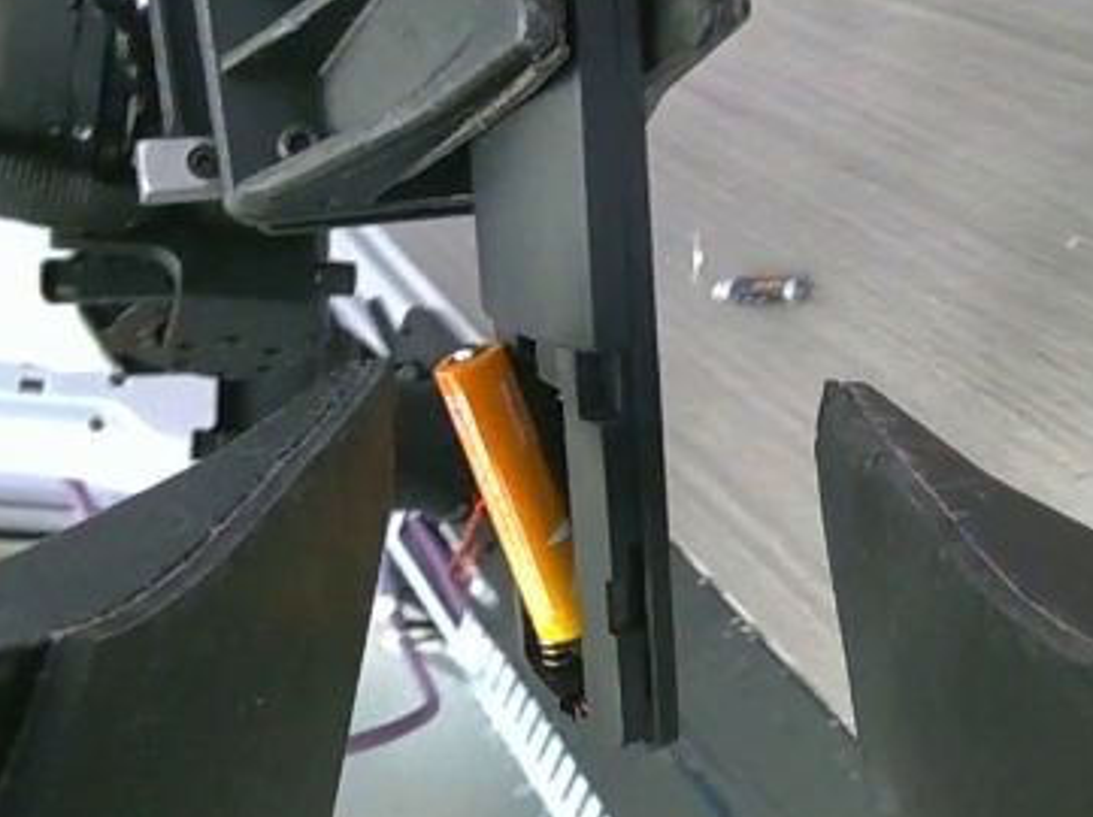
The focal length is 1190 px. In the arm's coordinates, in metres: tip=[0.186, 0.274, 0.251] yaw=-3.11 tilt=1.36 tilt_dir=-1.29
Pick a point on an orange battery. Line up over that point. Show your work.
Orange battery: pixel (476, 379)
Going straight down, the gripper lands at: (603, 393)
Offset right in the image ≈ -0.017 m
Offset up in the image ≈ 0.005 m
Image right, in the arm's axes = (cos(yaw), sin(yaw)) = (cos(-3.11), sin(-3.11)) = (-1.000, -0.032)
Image up, in the arm's axes = (-sin(yaw), cos(yaw)) = (0.032, -1.000)
Move = offset right * image right + offset up * image up = -0.017 * (-1.000, -0.032) + 0.005 * (0.032, -1.000) = (0.017, -0.004) m
Goal = tip + move = (0.186, 0.274) + (0.017, -0.004) = (0.203, 0.270) m
Length of the move = sqrt(0.017^2 + (-0.004)^2) = 0.017 m
Lined up before the move (within 0.02 m)? 0.017 < 0.02, so yes
